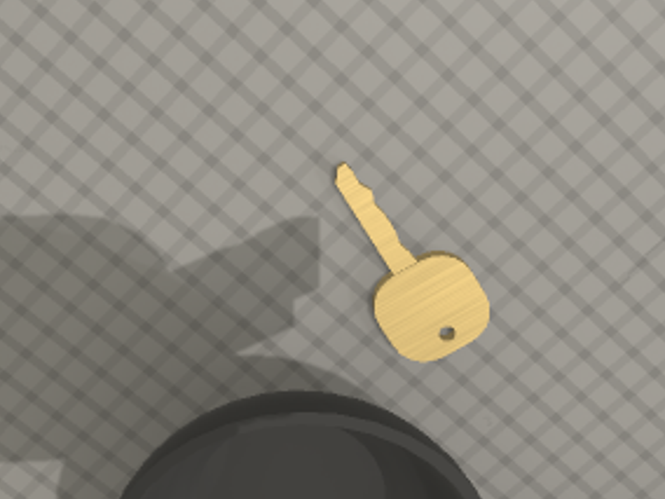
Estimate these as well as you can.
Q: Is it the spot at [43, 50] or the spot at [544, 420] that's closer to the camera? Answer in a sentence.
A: Of the two, the spot at [43, 50] and the spot at [544, 420], the one nearest the camera is the spot at [43, 50].
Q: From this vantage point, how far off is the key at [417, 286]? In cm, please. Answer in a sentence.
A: The key at [417, 286] lies at roughly 25.7 centimetres from the camera.
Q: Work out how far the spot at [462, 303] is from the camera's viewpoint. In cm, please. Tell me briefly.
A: The spot at [462, 303] sits 26.0 centimetres from the camera.
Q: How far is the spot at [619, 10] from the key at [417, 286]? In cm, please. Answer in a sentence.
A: The straight-line distance between the spot at [619, 10] and the key at [417, 286] is 7.6 centimetres.
